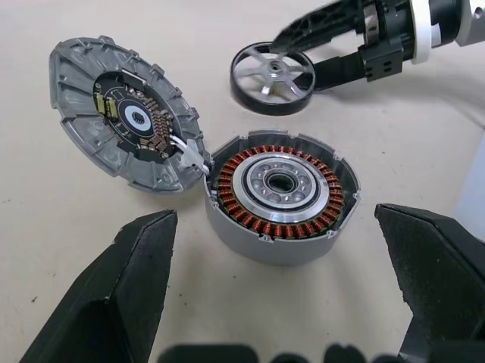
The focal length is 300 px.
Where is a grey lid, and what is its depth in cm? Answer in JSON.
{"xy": [79, 60], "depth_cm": 11.8}
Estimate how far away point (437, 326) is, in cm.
7.3
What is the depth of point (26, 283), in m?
0.143
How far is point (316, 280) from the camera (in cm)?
16.1
